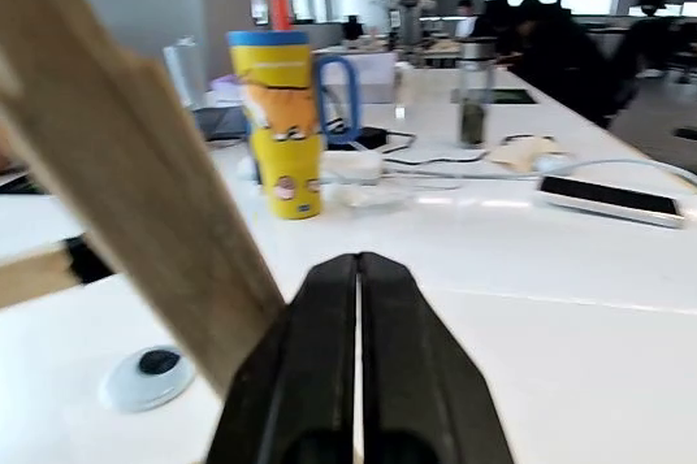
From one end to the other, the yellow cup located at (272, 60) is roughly 7.8 inches.
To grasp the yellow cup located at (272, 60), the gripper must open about 3.0 inches.
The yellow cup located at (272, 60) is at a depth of 15.5 inches.
